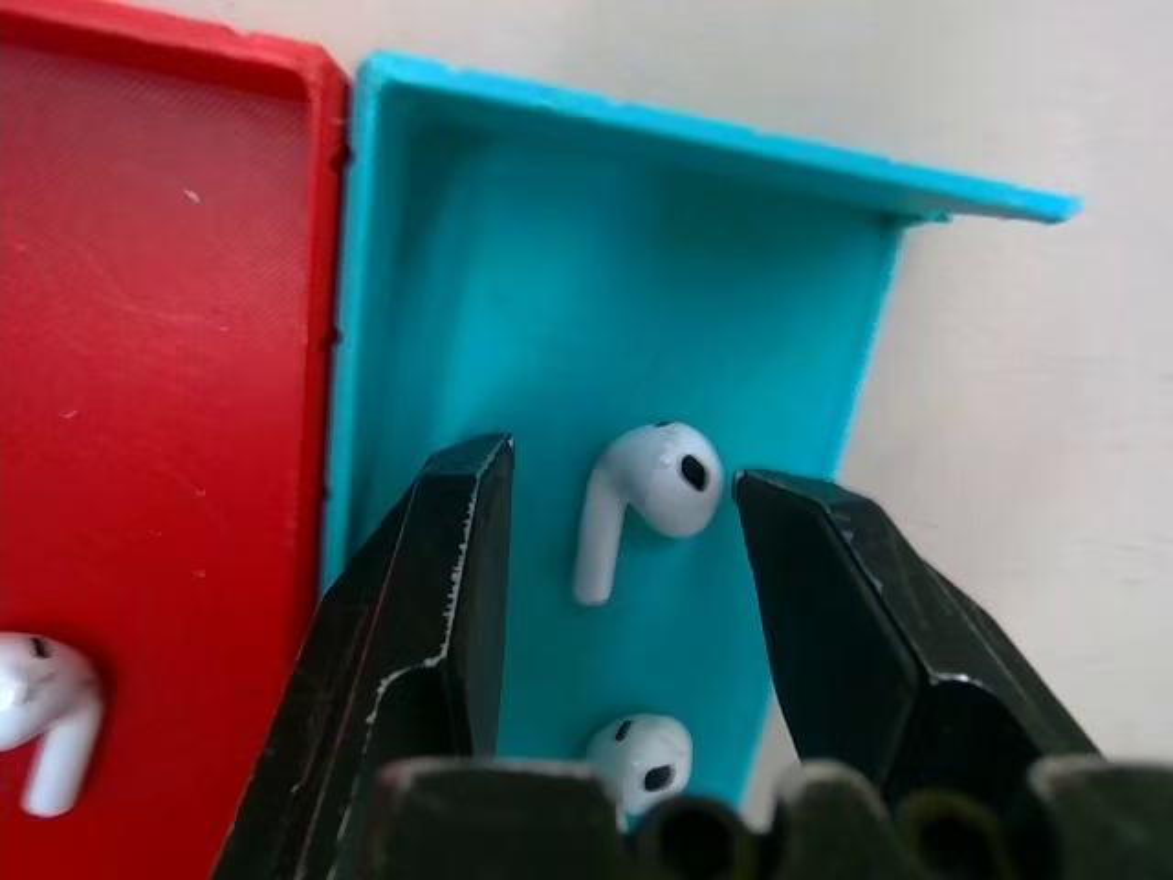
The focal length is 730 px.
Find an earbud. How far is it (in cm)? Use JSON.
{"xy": [644, 494], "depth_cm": 10.0}
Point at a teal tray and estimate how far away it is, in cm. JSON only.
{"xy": [479, 294], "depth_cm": 9.9}
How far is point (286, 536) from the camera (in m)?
0.10
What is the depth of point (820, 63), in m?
0.10
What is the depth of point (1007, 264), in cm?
11.1
